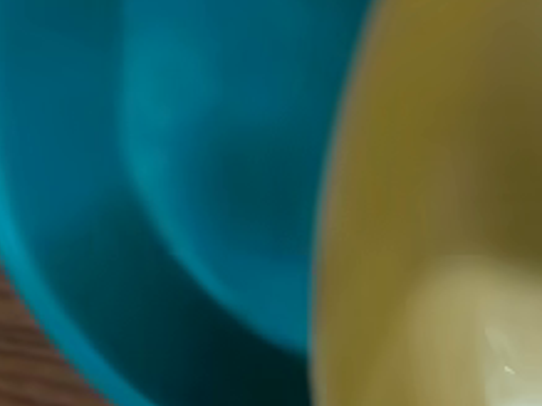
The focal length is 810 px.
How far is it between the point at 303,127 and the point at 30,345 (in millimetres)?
69

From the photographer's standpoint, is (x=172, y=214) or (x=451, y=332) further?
(x=172, y=214)

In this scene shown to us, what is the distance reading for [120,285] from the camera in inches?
4.85

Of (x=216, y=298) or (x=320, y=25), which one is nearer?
(x=320, y=25)

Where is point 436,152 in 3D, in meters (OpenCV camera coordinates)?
(0.018, -0.006, 0.086)

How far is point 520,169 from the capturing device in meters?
0.089

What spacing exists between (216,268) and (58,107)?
1.27 inches

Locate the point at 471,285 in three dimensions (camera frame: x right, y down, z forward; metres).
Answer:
(0.024, 0.010, 0.093)

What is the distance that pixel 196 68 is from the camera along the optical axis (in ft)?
0.372

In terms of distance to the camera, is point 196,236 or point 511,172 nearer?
point 511,172

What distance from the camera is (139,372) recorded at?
4.78 inches

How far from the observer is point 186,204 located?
12.3cm

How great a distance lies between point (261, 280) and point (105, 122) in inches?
1.26

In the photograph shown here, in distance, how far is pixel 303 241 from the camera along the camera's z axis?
0.388 feet

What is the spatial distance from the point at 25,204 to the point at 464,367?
0.063m

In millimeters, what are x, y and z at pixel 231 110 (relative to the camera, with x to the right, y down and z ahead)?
(-5, -13, 114)

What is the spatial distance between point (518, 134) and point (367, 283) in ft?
0.078

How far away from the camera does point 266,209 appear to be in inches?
4.66

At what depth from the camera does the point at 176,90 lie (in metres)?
0.116

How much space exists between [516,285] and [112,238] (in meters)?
0.060

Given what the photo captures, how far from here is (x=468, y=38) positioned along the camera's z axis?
0.082m
